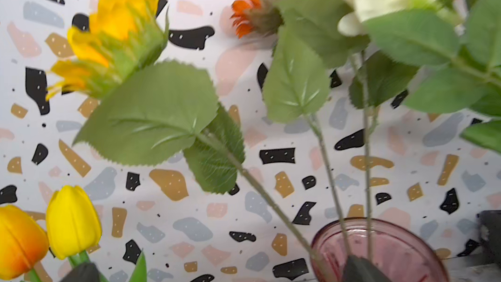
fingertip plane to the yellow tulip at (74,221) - 9cm.
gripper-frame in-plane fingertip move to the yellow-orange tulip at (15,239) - 13cm to the left, 7cm down.
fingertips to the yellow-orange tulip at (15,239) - 16cm.
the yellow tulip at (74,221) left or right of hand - Left.
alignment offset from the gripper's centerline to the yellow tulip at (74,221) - 10cm to the left, 7cm down.
